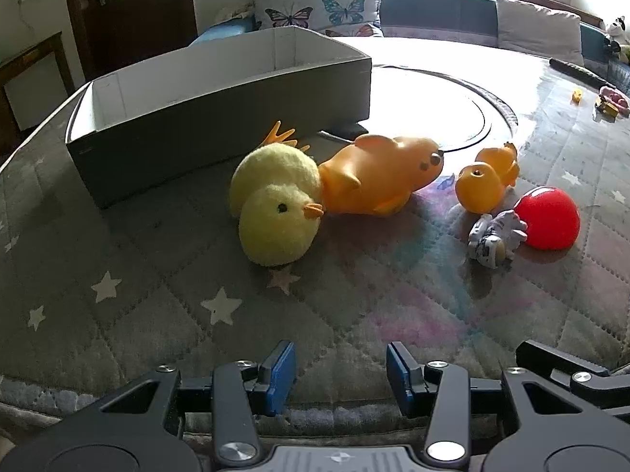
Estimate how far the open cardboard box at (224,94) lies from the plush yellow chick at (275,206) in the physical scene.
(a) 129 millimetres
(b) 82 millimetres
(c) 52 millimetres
a
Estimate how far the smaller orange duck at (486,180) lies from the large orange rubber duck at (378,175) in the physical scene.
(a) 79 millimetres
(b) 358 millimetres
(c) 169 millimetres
a
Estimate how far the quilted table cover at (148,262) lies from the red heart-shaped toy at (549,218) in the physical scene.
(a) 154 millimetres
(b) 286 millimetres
b
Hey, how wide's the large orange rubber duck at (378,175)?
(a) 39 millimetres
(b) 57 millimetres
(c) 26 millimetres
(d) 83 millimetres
b
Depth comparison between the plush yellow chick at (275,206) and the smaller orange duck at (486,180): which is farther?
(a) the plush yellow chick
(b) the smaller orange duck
b
